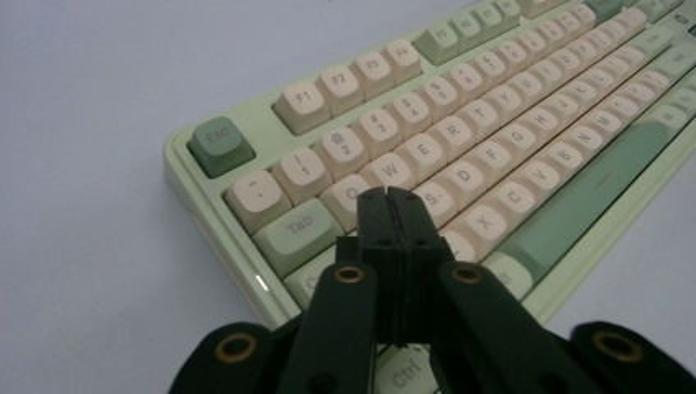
Query: Ignore everything else; how wide is the green Esc key (centimetres)?
Result: The width of the green Esc key is 1.8 cm.
Query: Given the green Esc key and the keyboard, return the one closer to the camera.
Result: The green Esc key and the keyboard differ in depth, and the closer of them is the green Esc key.
